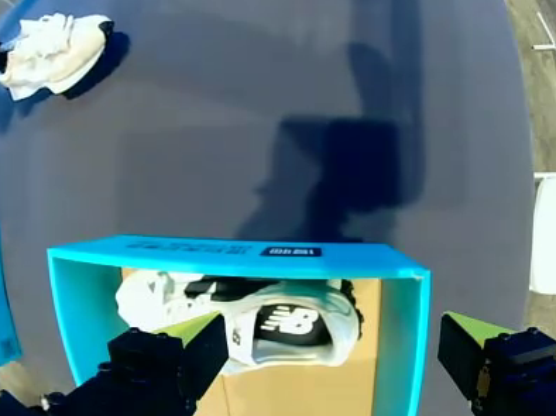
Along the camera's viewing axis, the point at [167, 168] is 0.377 m out.
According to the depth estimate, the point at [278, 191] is 0.358 m from the camera.
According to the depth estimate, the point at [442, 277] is 0.333 m from the camera.
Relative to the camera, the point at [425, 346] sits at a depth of 0.202 m.
